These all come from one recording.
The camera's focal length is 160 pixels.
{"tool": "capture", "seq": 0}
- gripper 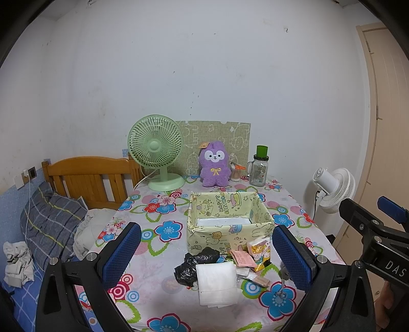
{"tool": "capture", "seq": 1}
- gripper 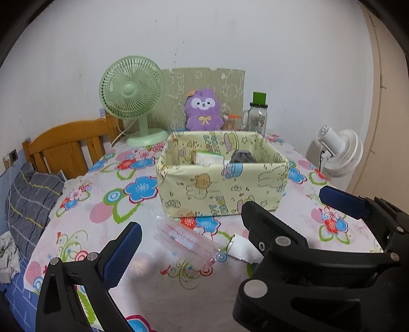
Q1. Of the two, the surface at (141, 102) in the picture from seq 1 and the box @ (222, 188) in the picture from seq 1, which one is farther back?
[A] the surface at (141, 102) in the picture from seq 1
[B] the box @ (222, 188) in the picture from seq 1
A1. A

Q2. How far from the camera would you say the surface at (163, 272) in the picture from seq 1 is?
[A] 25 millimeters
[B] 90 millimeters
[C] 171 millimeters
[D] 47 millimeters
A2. C

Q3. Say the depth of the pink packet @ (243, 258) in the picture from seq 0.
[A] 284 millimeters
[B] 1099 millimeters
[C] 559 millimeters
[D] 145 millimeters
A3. A

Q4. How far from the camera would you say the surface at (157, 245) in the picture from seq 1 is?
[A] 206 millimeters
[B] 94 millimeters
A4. A

